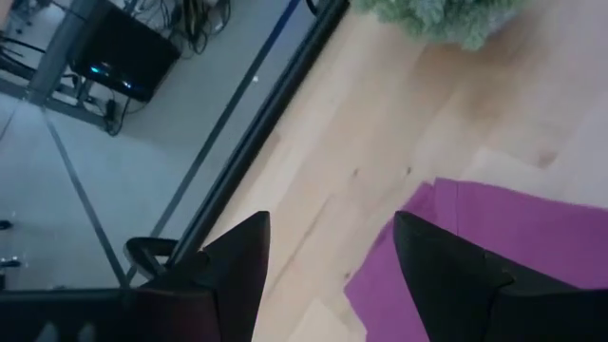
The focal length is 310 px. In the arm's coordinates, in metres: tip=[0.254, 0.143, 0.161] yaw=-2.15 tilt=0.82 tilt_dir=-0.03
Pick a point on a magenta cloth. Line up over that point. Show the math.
Magenta cloth: at (547, 233)
Going straight down, the gripper lands at: (422, 256)
Error right in the image ≈ 0.081 m
Error up in the image ≈ 0.008 m
Image right, in the arm's axes = (cos(yaw), sin(yaw)) = (cos(-2.15), sin(-2.15)) = (-0.547, -0.837)
Image up, in the arm's axes = (-sin(yaw), cos(yaw)) = (0.837, -0.547)
Move = error right × image right + error up × image up = 0.081 × (-0.547, -0.837) + 0.008 × (0.837, -0.547) = (-0.038, -0.072) m
New position = tip + move = (0.254, 0.143) + (-0.038, -0.072) = (0.216, 0.071) m
Distance to move = √((-0.038)² + (-0.072)²) = 0.081 m
Lined up before moving (within 0.02 m)? 0.081 ≥ 0.02, so no
